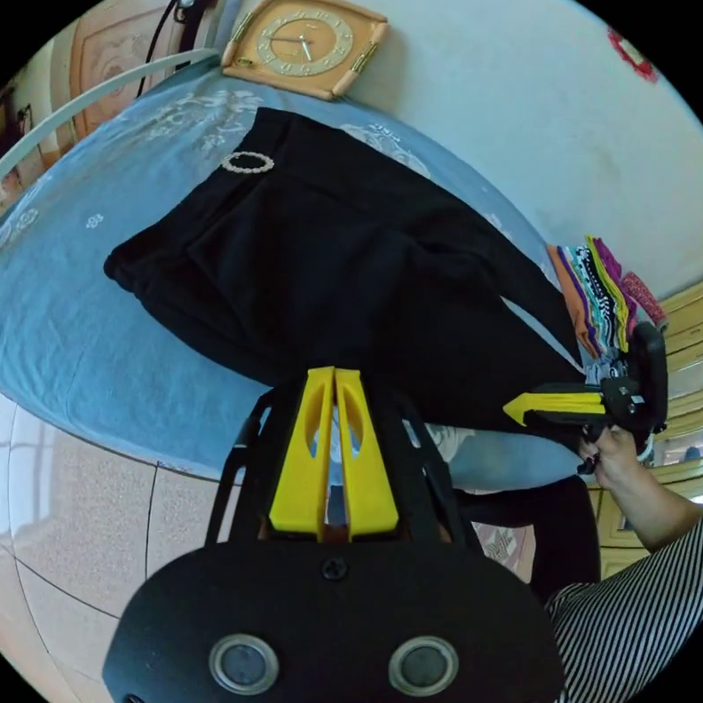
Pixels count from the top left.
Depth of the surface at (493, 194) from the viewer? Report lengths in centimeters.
74.1 cm from the camera.
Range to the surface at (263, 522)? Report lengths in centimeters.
Its depth is about 5.4 cm.
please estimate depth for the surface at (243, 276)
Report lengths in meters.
The surface at (243, 276) sits about 0.221 m away.
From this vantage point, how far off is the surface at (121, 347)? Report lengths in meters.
Roughly 0.165 m from the viewpoint.
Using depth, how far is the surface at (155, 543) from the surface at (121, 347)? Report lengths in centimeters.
I'd say 73.3 cm.
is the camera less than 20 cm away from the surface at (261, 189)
No.
